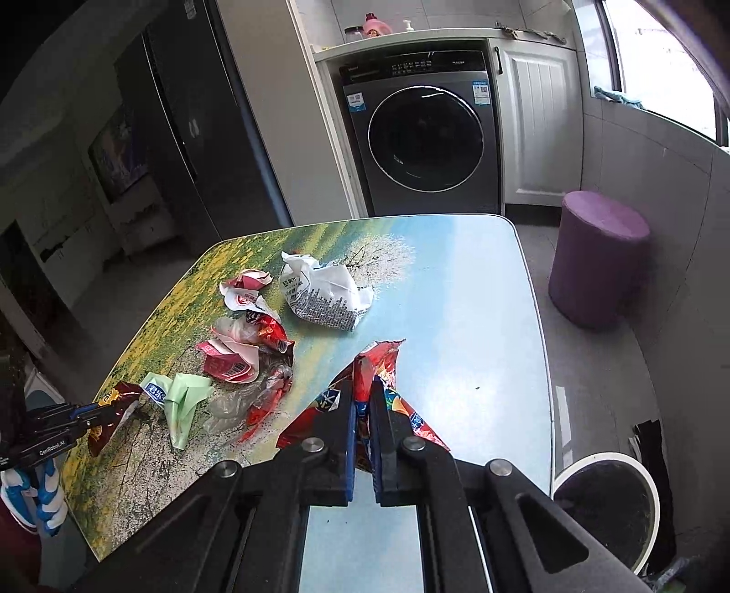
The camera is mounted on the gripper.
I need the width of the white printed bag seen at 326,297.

6 cm.

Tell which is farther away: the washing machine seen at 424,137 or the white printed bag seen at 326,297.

The washing machine.

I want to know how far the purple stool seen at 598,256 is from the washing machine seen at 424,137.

80 cm.

